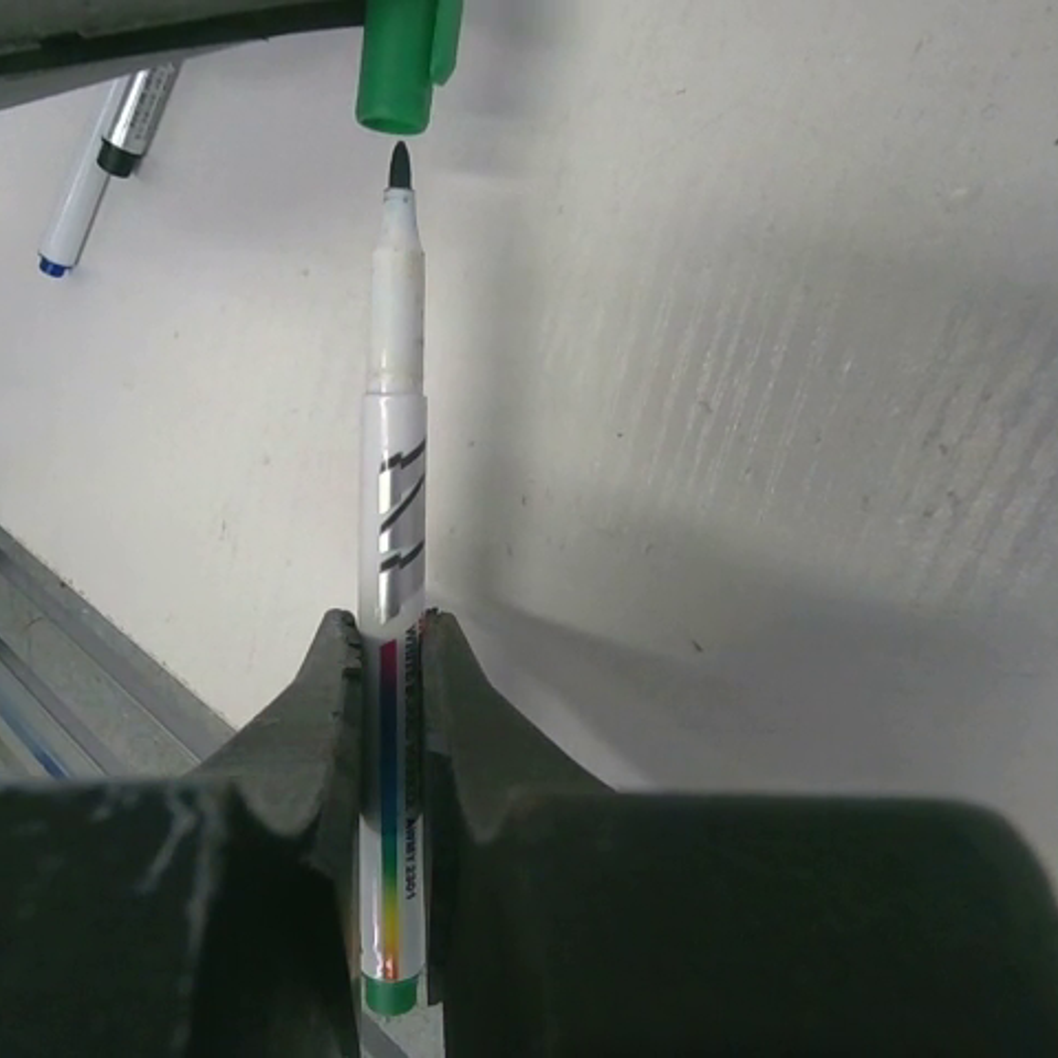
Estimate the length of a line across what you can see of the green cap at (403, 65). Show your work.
Actual span: about 1.3 cm
Opposite edges: (362, 61), (452, 71)
Apparent span = sqrt((452 - 362)^2 + (71 - 61)^2) = 91 px
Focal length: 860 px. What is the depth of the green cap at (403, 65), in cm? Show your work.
Depth = focal length * actual span / apparent span = 860 * 1.3 / 91 = 12.3 cm
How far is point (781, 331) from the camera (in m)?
0.120
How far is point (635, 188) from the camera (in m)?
0.134
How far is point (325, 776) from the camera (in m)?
0.080
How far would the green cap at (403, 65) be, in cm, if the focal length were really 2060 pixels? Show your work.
Depth = focal length * actual span / apparent span = 2060 * 1.3 / 91 = 29.4 cm
